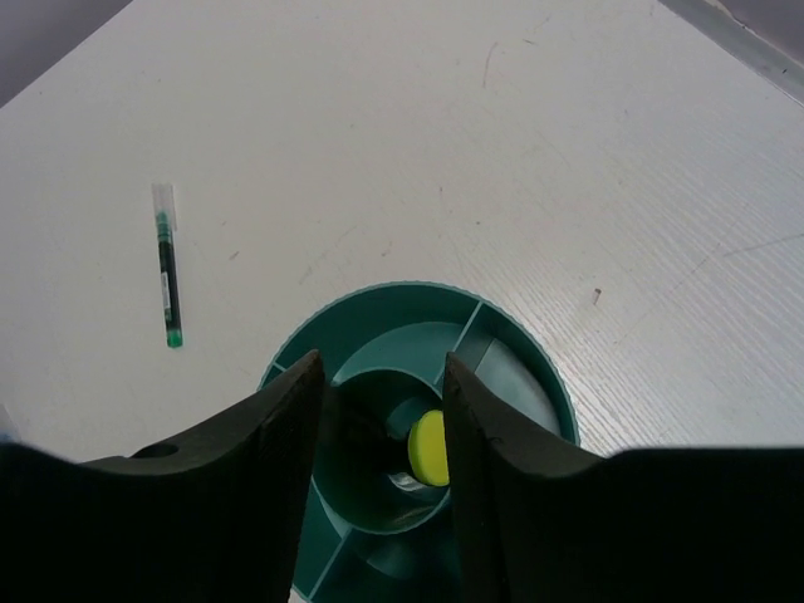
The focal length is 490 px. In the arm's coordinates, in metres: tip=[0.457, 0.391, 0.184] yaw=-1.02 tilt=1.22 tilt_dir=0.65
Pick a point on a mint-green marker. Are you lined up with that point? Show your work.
Mint-green marker: pixel (163, 191)
Spot straight below the gripper: (459, 417)
Offset right in the image ≈ -0.242 m
Offset up in the image ≈ 0.190 m
Image right, in the arm's axes = (cos(yaw), sin(yaw)) = (cos(-1.02), sin(-1.02)) = (0.523, -0.852)
Image up, in the arm's axes = (-sin(yaw), cos(yaw)) = (0.852, 0.523)
Move = offset right × image right + offset up × image up = -0.242 × (0.523, -0.852) + 0.190 × (0.852, 0.523) = (0.035, 0.306) m
Goal = tip + move = (0.457, 0.391) + (0.035, 0.306) = (0.492, 0.697) m
Distance to move = √(0.035² + 0.306²) = 0.308 m
Lined up (within 0.02 m)? 0.308 ≥ 0.02, so no
